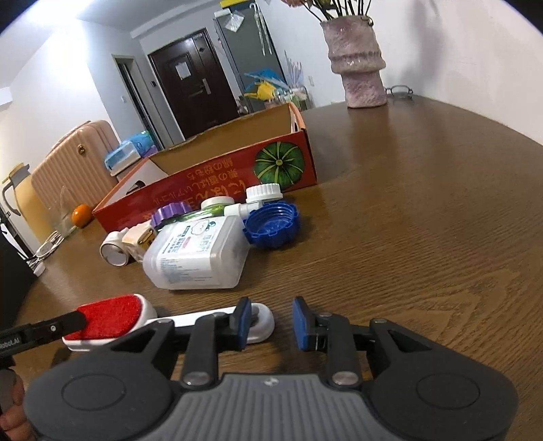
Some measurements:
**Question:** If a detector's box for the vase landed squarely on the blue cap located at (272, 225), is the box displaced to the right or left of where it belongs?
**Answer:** Left

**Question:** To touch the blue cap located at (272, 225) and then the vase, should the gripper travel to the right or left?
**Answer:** Right

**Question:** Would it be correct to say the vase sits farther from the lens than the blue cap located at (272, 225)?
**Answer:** Yes

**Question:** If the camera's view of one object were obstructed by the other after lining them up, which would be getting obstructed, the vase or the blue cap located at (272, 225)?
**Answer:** The vase

